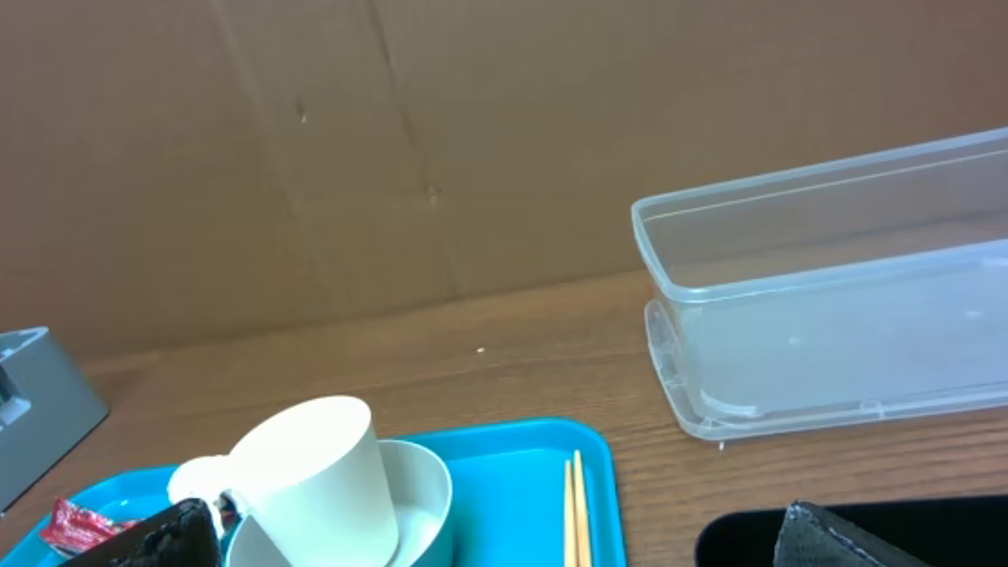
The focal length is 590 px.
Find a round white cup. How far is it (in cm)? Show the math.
Location: (308, 479)
Edge pixels: (251, 514), (387, 480)
Size in pixels = √((387 − 251)² + (514 − 480)²) = 140 px
Physical size ≈ 6.7 cm
Depth = focal length × physical size ÷ size in pixels = 590 × 6.7 ÷ 140 = 28.2 cm
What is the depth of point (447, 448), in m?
0.41
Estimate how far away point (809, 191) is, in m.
0.45
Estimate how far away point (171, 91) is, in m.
0.58
